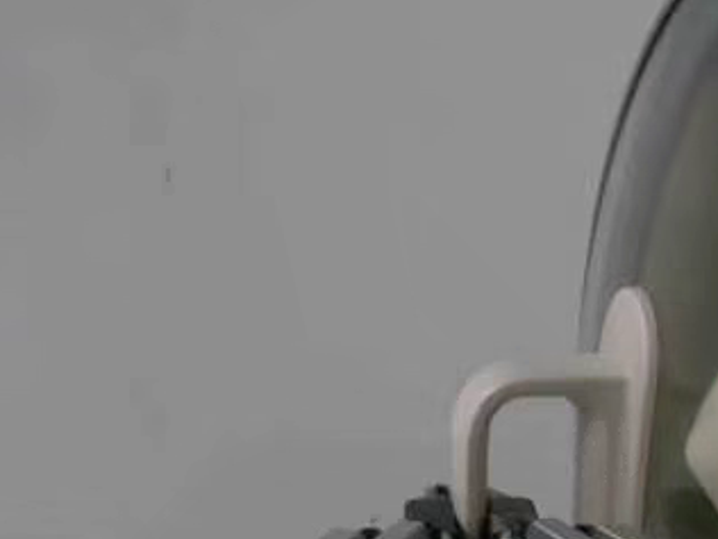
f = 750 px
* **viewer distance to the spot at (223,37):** 19.8in.
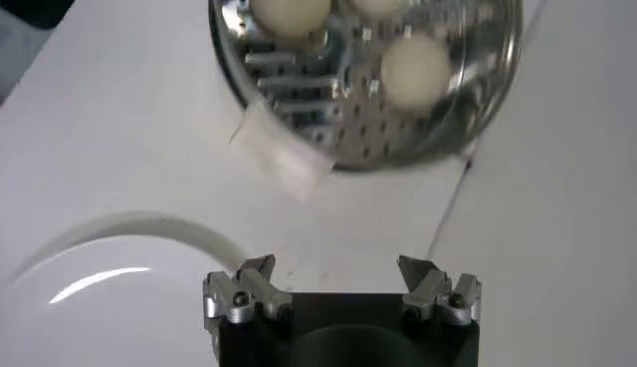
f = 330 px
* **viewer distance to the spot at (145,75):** 16.3in.
